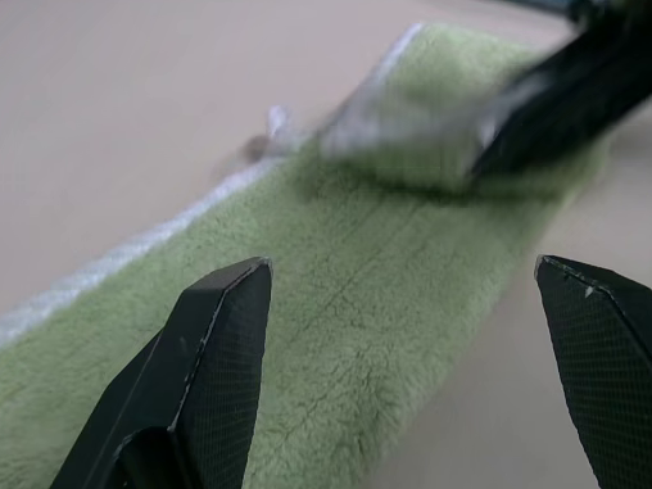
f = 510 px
- depth to the point at (320, 249): 18.1 cm
- depth at the point at (42, 330): 16.2 cm
- farther from lens, the point at (381, 208) or the point at (413, 363): The point at (381, 208)
